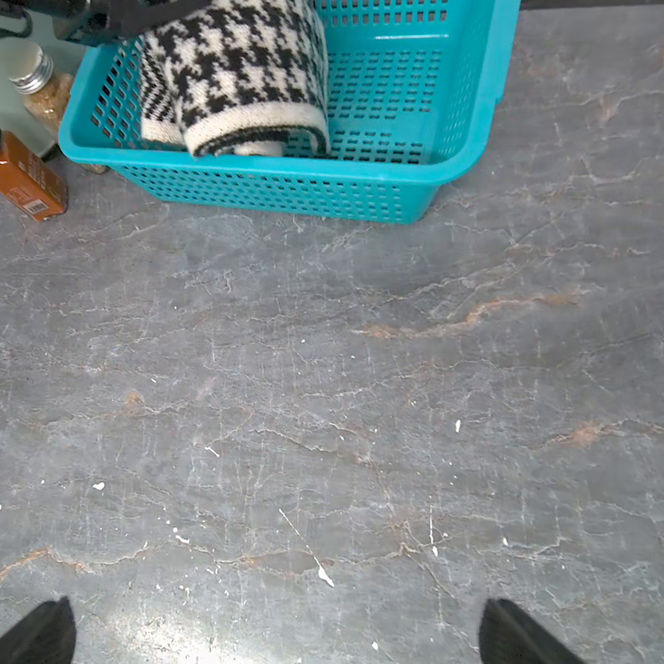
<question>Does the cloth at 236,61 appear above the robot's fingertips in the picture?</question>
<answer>yes</answer>
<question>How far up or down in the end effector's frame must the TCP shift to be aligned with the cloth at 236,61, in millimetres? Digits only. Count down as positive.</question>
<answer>-143</answer>
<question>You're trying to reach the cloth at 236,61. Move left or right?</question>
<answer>left</answer>
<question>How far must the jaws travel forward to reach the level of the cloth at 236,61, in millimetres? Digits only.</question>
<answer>313</answer>
